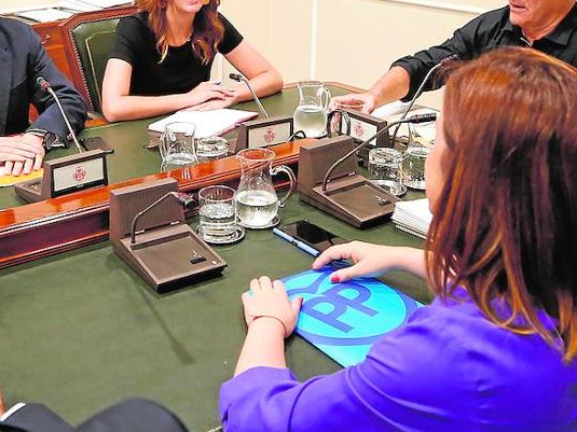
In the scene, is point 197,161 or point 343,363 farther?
point 197,161

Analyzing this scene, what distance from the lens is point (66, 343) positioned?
1371 mm

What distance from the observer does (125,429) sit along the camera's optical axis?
31.1 inches

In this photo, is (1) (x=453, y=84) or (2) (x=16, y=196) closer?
(1) (x=453, y=84)

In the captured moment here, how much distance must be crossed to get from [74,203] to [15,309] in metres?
0.35

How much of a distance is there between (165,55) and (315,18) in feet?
7.32

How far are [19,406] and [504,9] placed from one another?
2472mm

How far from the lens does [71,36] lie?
305 cm

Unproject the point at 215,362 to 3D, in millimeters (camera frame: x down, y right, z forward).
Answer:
(233, -117, 1332)

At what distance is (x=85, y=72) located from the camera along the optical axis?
306cm

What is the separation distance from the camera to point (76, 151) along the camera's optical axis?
2.41 m

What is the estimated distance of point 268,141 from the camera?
2.26 metres

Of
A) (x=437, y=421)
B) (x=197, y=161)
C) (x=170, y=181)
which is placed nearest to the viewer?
(x=437, y=421)

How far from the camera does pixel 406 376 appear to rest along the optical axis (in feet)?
3.17

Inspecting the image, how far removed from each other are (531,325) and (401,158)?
3.86ft

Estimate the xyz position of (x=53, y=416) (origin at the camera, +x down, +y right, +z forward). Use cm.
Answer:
(24, -28, 98)

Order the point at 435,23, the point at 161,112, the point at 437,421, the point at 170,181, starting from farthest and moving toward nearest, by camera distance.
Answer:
the point at 435,23, the point at 161,112, the point at 170,181, the point at 437,421

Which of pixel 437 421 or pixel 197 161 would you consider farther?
pixel 197 161

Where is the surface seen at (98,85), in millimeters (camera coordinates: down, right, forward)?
(-473, -691, 3076)

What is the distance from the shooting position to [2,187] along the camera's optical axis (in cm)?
206

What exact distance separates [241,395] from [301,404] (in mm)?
119

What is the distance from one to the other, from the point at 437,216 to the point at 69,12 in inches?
141

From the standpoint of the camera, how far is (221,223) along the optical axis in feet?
5.86
